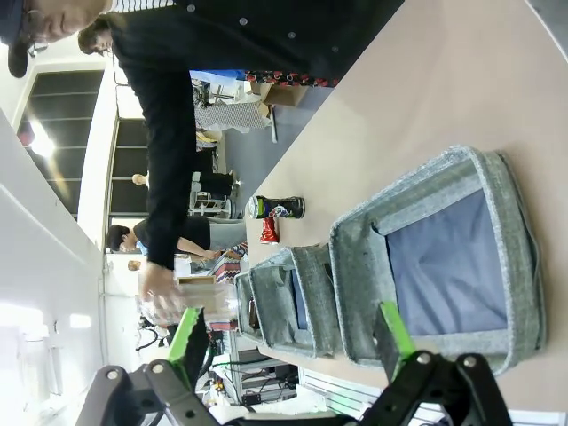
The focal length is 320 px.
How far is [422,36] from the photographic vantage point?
38.8cm

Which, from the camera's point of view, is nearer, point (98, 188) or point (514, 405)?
point (514, 405)

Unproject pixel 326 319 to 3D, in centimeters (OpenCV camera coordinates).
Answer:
(7.5, 18.1, 55.8)

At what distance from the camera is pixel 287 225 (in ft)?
2.93

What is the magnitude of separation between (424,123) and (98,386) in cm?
45.8

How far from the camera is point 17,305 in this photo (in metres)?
2.05

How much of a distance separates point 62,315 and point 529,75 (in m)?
4.43

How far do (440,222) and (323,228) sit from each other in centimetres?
33.8

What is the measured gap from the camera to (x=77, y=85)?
224.92 inches

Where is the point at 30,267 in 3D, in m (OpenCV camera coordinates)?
(-2.538, 0.482, 2.444)

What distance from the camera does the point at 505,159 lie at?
0.936ft

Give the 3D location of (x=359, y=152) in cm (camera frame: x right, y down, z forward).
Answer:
(13.6, -12.2, 56.0)

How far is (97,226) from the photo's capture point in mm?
5424

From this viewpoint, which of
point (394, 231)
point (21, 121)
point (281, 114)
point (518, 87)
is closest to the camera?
point (518, 87)

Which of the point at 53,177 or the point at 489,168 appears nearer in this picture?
the point at 489,168

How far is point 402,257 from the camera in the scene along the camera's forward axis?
450 millimetres

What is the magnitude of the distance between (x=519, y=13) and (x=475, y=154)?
200mm

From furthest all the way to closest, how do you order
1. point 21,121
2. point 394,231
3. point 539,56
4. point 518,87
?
point 21,121
point 394,231
point 518,87
point 539,56

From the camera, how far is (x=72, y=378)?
9.986ft

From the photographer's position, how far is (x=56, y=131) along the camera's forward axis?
5371 mm

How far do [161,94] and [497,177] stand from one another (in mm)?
634

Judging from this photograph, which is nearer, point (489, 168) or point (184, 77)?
point (489, 168)

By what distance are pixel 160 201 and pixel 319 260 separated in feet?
1.12
